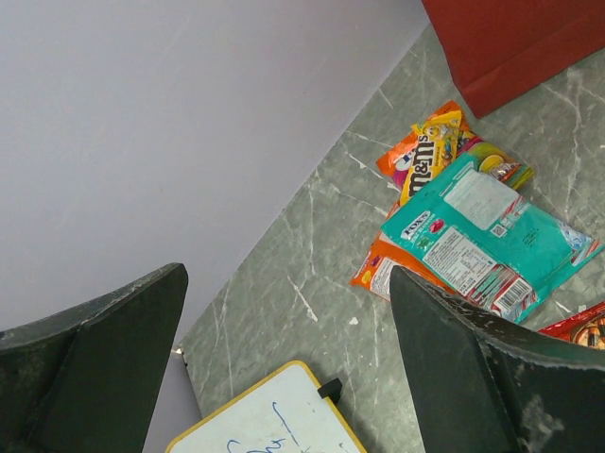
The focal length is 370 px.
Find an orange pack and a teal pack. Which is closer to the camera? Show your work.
Orange pack: pixel (385, 255), depth ≈ 47.5 cm
Teal pack: pixel (503, 252), depth ≈ 38.0 cm
Compare the depths: 38.0 < 47.5
Closer: teal pack
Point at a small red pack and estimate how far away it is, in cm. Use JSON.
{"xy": [582, 329], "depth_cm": 32.7}
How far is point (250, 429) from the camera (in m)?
0.460
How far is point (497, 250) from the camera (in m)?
0.382
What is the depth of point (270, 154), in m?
0.634
